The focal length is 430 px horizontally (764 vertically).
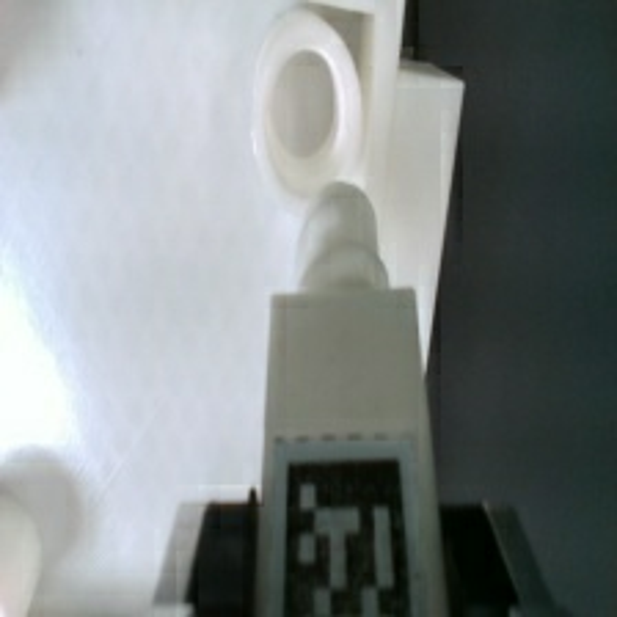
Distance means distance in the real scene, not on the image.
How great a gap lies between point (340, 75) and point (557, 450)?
0.145m

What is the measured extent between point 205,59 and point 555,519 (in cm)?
19.5

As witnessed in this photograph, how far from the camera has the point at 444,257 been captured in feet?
0.570

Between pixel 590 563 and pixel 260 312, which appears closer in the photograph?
pixel 260 312

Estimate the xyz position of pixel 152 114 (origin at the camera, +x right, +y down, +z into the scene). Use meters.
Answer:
(-0.055, -0.036, 0.149)

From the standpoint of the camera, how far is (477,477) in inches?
7.85

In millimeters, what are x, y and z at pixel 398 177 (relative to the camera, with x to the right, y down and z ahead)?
(27, -23, 138)

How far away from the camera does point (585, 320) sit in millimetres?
187

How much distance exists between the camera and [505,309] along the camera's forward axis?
182 mm

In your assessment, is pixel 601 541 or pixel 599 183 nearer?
pixel 599 183

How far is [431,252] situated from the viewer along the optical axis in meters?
0.144

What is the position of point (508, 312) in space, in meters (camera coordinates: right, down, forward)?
(0.081, 0.002, 0.182)

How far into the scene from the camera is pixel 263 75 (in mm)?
142

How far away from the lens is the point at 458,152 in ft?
0.543

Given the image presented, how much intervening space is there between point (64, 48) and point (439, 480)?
0.175 metres

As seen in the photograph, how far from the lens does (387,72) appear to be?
129mm

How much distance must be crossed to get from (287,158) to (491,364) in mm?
102

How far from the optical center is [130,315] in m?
0.164

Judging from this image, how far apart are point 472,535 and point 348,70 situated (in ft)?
0.285

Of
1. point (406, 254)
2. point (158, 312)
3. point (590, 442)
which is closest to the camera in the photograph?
point (406, 254)

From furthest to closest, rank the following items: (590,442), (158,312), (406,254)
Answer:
(590,442), (158,312), (406,254)

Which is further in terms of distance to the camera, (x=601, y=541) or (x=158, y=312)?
(x=601, y=541)

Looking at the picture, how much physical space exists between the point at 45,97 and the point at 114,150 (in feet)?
0.074
